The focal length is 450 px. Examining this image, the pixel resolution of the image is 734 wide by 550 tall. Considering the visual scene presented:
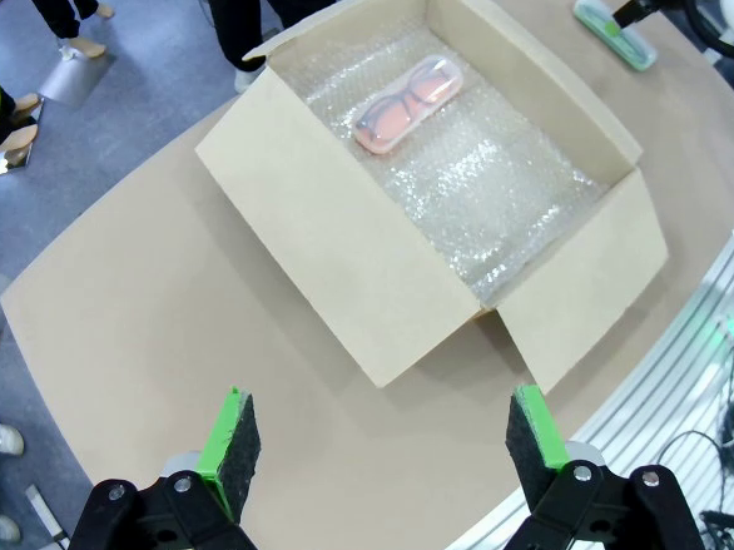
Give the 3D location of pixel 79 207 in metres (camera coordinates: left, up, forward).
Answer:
(1.095, 0.258, 1.478)

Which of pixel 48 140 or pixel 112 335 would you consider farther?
pixel 48 140

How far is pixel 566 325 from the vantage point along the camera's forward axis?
42.3 centimetres

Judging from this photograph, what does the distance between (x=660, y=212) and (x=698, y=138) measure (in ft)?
0.62

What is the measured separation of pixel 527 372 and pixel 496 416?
0.06m

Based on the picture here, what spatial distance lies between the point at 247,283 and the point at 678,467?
74.9 centimetres

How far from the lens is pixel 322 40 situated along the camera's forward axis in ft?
1.63

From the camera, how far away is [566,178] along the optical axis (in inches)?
20.98

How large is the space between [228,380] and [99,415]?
174 mm

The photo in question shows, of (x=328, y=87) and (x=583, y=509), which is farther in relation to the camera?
(x=328, y=87)

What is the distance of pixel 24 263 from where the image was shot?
4.684 ft

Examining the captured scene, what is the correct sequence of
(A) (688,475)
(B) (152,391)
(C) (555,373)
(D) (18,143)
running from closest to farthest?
(C) (555,373)
(B) (152,391)
(A) (688,475)
(D) (18,143)

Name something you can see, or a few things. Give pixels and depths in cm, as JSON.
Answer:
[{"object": "open box", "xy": [338, 254], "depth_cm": 43.8}, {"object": "pink case", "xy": [407, 104], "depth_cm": 52.3}, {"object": "mint green case", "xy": [613, 31], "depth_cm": 56.1}]

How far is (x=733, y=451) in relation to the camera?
589 mm

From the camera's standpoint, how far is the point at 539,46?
0.51 meters

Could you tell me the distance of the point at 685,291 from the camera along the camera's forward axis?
517 millimetres

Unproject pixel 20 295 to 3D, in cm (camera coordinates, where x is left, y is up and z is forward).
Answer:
(46.6, -2.7, 48.5)

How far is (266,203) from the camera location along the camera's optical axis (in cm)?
45.9
